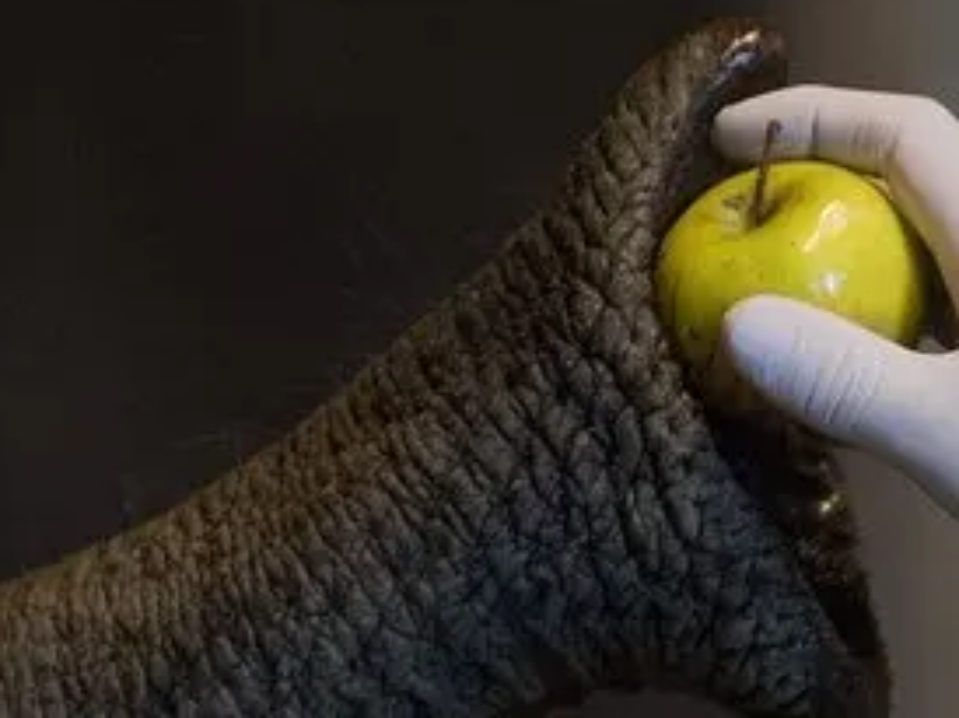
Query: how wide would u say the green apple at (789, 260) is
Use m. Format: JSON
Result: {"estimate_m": 0.068}
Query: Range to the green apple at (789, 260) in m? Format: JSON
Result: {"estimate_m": 1.041}
